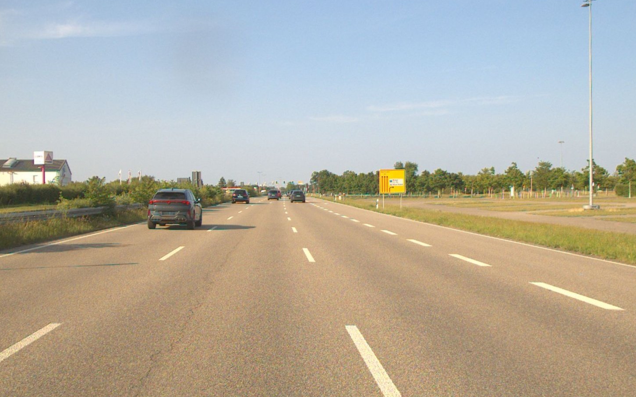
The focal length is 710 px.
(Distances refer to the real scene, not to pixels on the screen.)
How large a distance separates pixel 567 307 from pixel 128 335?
6.01m

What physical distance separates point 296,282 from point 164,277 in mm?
2473

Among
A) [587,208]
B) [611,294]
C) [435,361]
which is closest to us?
[435,361]

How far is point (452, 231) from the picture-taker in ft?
97.7

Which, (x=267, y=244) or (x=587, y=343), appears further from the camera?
(x=267, y=244)

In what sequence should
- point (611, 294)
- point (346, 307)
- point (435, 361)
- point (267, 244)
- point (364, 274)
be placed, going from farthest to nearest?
point (267, 244) > point (364, 274) > point (611, 294) > point (346, 307) > point (435, 361)

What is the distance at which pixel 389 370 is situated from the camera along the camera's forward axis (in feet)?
20.3

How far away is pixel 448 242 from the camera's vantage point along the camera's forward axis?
74.9 feet

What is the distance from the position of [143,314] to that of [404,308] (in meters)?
3.42

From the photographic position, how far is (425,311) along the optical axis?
370 inches

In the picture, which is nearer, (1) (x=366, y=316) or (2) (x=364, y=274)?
(1) (x=366, y=316)

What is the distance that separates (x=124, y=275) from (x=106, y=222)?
62.4 ft

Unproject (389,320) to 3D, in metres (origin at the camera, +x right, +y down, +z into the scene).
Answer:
(0.88, 1.43, 8.67)

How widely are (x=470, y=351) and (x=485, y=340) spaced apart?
66cm

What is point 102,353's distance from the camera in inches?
264

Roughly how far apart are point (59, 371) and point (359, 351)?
2768 mm

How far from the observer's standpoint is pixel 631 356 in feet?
22.4

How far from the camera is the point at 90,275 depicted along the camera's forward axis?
12933 millimetres

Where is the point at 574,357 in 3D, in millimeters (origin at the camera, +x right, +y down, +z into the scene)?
(2476, 1465, 6819)

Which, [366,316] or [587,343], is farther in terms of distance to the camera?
[366,316]

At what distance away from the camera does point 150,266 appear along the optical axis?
14687 millimetres

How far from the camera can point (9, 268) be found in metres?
13.7

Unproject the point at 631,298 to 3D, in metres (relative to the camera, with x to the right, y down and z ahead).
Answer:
(4.81, 1.46, 10.84)
